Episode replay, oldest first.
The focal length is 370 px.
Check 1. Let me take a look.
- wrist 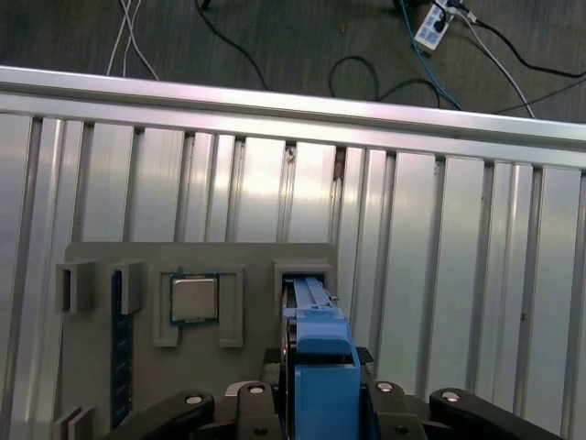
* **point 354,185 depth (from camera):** 28.8 centimetres
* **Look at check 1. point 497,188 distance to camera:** 29.0 centimetres
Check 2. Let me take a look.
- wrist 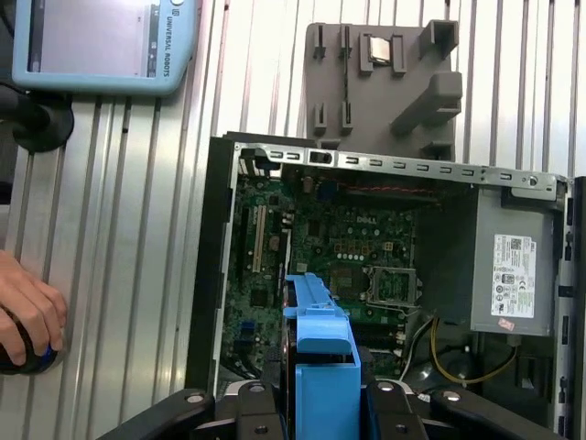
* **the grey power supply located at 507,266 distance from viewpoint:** 34.6 centimetres
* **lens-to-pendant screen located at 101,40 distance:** 46.8 centimetres
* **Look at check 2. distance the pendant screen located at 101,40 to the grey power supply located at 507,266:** 54.8 centimetres
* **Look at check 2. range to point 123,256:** 48.4 centimetres
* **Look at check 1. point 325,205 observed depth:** 28.7 centimetres
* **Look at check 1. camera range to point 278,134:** 28.6 centimetres
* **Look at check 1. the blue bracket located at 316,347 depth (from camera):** 12.3 centimetres
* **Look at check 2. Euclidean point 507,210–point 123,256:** 45.8 centimetres
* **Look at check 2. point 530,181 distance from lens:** 34.1 centimetres
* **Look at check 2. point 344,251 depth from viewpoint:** 47.9 centimetres
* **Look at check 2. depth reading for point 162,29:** 46.6 centimetres
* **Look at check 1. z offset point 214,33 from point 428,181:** 84.7 centimetres
